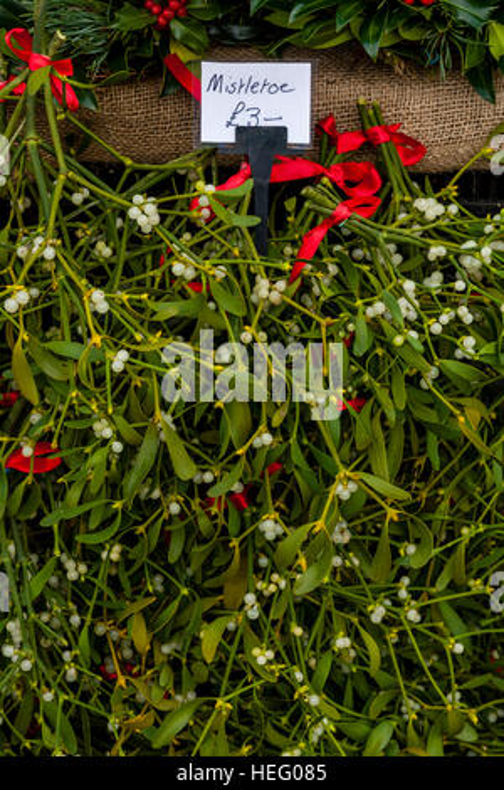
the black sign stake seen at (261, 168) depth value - 1119 mm
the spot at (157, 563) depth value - 1150 mm
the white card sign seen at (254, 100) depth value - 1137 mm
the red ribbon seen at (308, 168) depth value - 1152 mm
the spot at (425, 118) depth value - 1205 mm
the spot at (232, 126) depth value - 1134 mm
